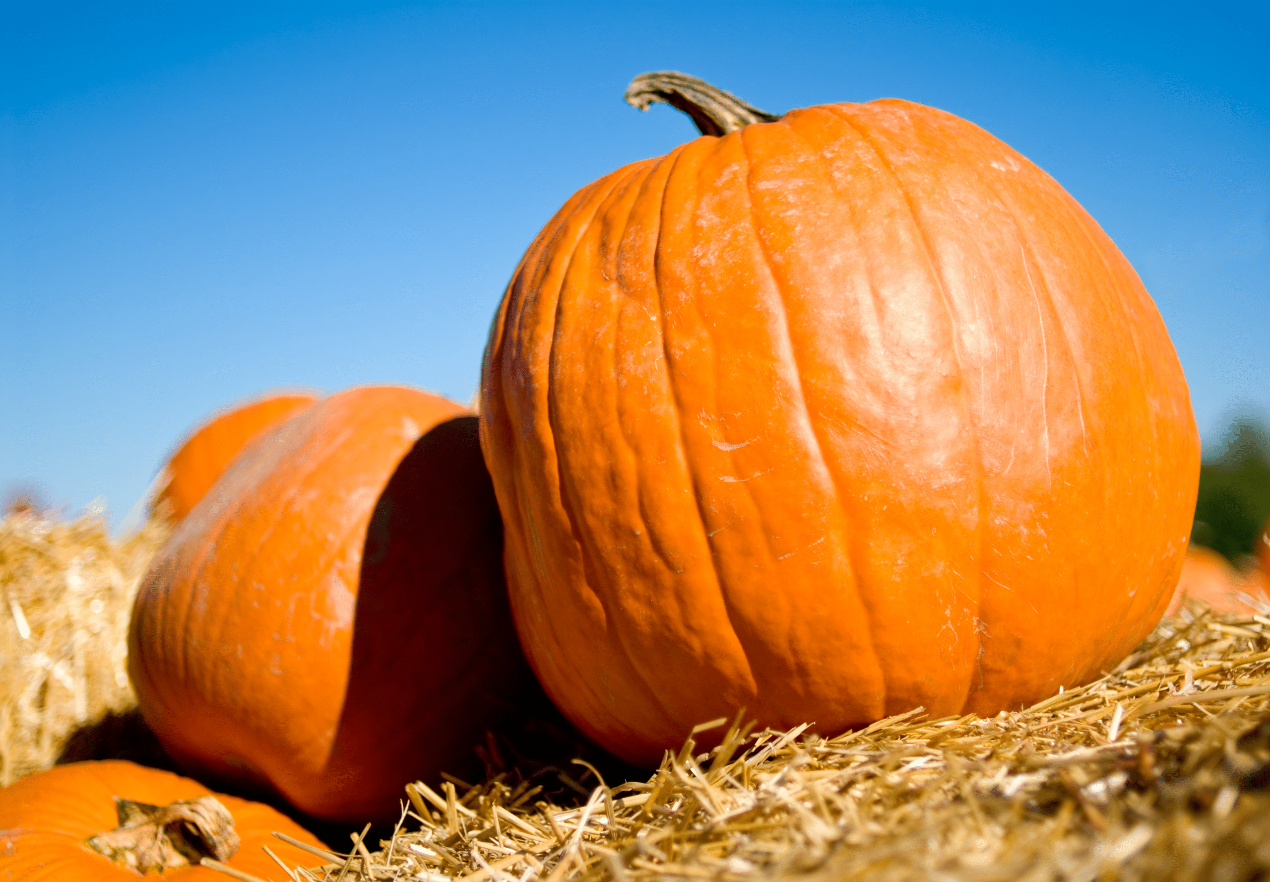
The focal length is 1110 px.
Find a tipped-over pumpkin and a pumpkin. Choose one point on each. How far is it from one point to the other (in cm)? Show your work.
Tipped-over pumpkin: pixel (334, 608), depth ~ 60.1 cm
Pumpkin: pixel (827, 430), depth ~ 45.5 cm
Gap across the image ~ 25.9 cm
Depth gap = 60.1 - 45.5 = 14.6 cm
Straight-line distance = sqrt(gap across the image**2 + depth gap**2) = sqrt(25.9**2 + 14.6**2) = 29.7 cm
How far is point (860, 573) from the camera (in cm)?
45.6
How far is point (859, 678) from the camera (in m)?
0.465
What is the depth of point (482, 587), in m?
0.634
